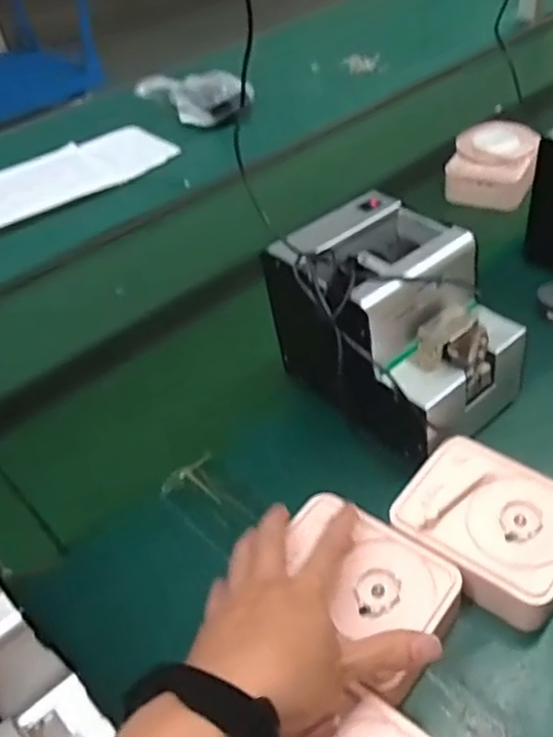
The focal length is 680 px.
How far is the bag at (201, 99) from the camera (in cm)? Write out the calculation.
Opposite edges: (137, 96), (252, 86)
Real size ≈ 18.4 cm
Apparent size = √((252 - 137)² + (96 - 86)²) = 115 px
Depth = focal length × real size / apparent size = 680 × 18.4 / 115 = 108.8 cm
